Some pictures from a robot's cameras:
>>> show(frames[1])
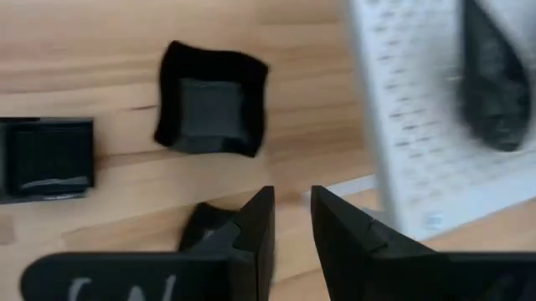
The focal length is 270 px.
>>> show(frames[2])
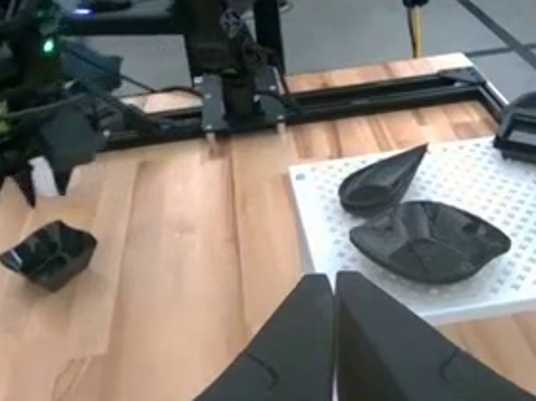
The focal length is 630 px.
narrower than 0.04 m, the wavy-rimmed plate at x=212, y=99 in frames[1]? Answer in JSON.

{"estimate": false}

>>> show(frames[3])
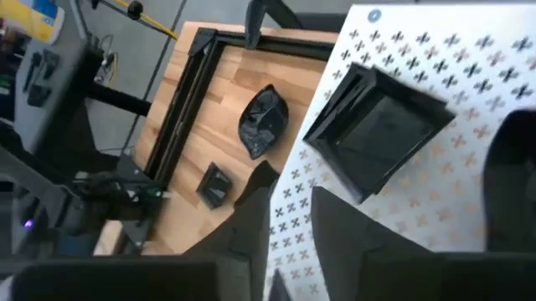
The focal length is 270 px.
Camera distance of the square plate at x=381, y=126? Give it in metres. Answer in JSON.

{"estimate_m": 0.160}

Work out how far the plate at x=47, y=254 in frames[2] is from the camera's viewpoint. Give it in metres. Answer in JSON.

{"estimate_m": 0.686}

